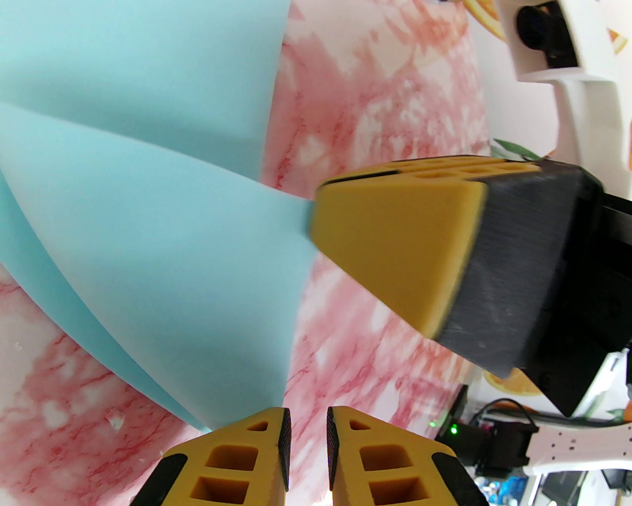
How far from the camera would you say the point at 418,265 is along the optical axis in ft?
0.218

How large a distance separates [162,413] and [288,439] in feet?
0.125

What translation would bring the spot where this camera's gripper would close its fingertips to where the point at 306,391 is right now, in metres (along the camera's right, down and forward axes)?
(0.005, 0.013, 0.044)

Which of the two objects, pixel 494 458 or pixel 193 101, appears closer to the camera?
pixel 193 101

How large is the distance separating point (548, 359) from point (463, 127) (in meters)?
0.297

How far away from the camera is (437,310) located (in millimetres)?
66

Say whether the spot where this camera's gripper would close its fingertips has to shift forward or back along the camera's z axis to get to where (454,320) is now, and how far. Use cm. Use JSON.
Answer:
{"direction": "back", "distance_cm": 2.4}

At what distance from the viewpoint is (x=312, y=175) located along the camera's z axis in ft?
0.411

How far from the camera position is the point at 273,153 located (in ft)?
0.357

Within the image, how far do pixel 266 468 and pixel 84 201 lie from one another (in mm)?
70

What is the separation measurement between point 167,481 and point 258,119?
10.4 centimetres

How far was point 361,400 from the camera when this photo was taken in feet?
0.578

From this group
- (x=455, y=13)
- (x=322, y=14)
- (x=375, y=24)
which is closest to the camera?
(x=322, y=14)

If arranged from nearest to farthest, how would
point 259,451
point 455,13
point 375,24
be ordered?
point 259,451 < point 375,24 < point 455,13

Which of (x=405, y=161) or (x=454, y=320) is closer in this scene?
(x=454, y=320)

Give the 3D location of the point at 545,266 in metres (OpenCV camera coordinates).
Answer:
(0.058, 0.003, 0.064)

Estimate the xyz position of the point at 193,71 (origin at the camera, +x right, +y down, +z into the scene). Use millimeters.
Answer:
(-32, -52, 81)

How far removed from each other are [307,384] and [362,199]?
0.093 m

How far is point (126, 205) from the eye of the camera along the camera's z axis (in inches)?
2.72

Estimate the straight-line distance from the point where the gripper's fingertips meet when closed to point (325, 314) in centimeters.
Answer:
5.4

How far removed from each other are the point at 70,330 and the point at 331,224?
6.9 cm

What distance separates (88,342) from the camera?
0.066m

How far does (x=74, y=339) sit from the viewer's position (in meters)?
0.063

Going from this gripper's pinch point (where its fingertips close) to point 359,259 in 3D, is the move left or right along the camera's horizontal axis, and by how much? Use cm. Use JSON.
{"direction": "right", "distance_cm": 1.7}

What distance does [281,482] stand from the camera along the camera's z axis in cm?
7.0

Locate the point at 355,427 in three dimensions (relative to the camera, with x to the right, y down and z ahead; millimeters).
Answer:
(13, 45, 77)

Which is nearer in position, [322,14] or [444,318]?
[444,318]
